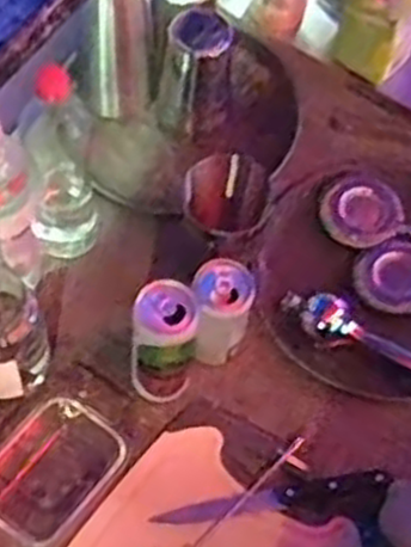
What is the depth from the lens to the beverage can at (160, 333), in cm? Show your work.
Edges: (165, 278), (163, 403)
Real size parallel to the image plane ≈ 11.6 cm
Size in the image = √((165 − 163)² + (403 − 278)²) = 125 px
Focal length ≈ 910 px
Distance from the camera = focal length × real size / size in the image = 910 × 11.6 / 125 = 84.4 cm
